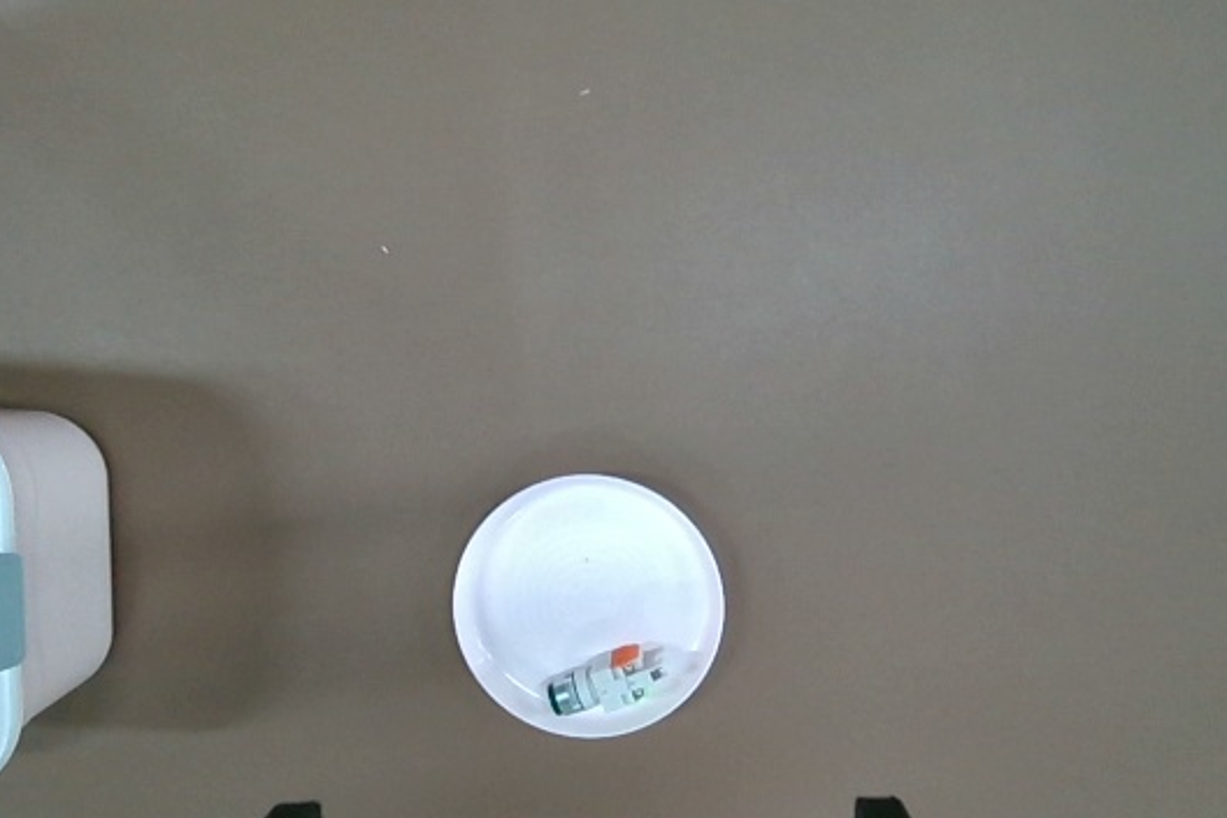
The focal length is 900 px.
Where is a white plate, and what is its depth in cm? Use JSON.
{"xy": [584, 565], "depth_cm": 61.3}
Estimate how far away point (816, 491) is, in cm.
61.4
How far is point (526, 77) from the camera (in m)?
0.578
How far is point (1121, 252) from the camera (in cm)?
58.5
